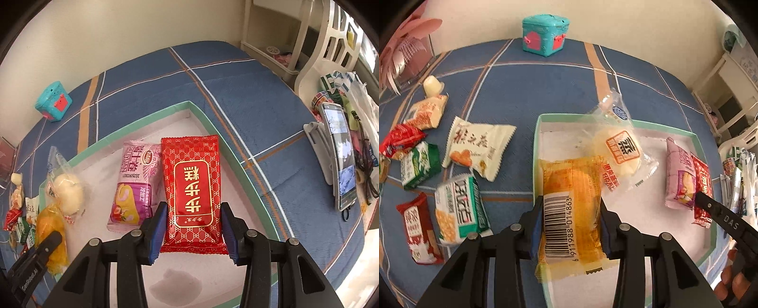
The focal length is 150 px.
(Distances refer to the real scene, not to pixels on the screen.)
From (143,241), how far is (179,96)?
0.217m

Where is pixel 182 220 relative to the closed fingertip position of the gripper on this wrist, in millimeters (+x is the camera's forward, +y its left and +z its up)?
(-18, 9, -6)

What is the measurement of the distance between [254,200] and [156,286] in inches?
5.83

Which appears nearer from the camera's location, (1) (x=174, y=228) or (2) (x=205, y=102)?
(1) (x=174, y=228)

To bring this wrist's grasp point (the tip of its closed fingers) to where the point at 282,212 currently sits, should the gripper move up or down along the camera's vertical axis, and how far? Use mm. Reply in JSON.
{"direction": "down", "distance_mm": 19}

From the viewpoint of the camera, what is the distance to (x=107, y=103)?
0.229 meters

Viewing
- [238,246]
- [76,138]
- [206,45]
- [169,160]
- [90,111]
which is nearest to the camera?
[238,246]

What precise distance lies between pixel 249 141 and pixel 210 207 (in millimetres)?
115

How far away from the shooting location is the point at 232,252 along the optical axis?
0.074 metres

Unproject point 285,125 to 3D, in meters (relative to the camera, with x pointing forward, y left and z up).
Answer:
(0.193, -0.149, 0.066)

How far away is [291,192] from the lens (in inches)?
6.06

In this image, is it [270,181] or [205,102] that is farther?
[205,102]

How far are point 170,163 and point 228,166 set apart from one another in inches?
2.84

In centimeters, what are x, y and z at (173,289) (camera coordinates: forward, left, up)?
(11.8, 2.0, -13.6)

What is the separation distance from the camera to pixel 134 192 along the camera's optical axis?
0.123 meters

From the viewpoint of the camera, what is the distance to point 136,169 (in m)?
0.132

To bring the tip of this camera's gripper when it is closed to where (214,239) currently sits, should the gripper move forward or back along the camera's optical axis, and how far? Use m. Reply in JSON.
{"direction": "back", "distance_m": 0.025}

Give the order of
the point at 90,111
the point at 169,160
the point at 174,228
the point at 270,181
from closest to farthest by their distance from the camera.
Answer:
the point at 174,228 < the point at 169,160 < the point at 270,181 < the point at 90,111

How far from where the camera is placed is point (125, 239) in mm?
69

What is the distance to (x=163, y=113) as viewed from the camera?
17.7 cm

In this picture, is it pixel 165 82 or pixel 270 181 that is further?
pixel 165 82

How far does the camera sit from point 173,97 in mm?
220

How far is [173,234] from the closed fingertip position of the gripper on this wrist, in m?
0.032

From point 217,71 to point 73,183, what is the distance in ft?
1.036

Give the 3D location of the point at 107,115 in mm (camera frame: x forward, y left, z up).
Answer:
(217, 150, 92)

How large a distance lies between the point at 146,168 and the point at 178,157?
1.24 inches

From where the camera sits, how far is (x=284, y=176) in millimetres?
162
